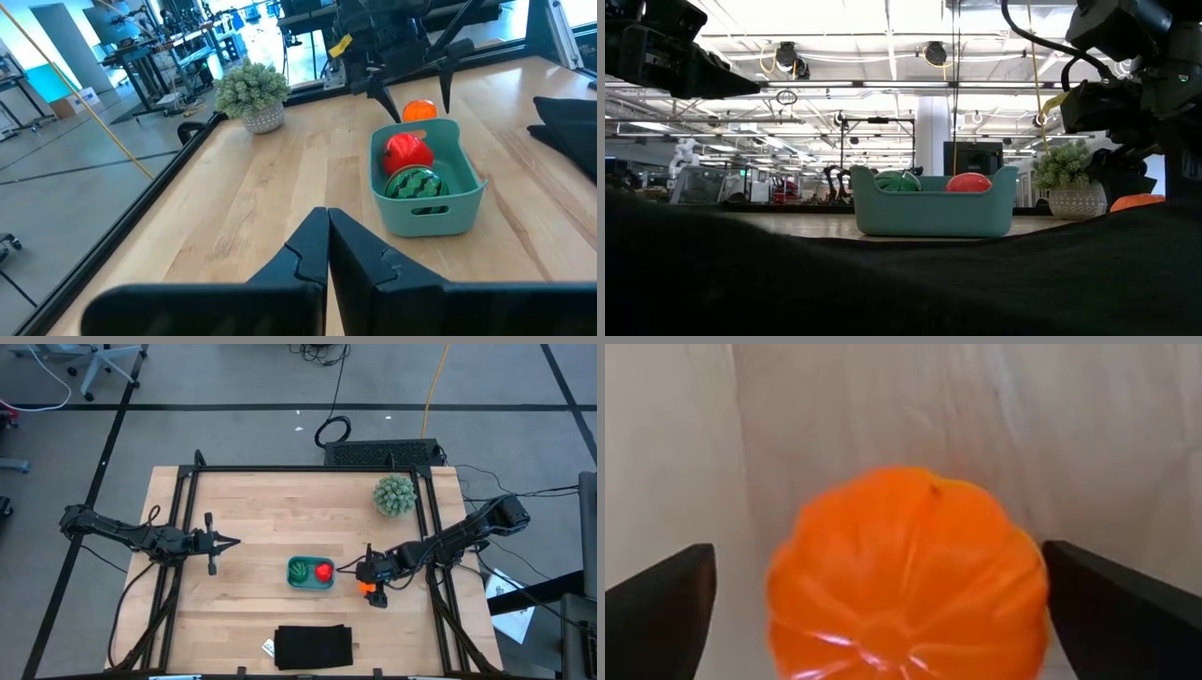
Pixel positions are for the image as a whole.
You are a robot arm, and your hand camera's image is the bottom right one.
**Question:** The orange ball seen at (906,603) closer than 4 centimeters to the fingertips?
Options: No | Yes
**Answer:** Yes

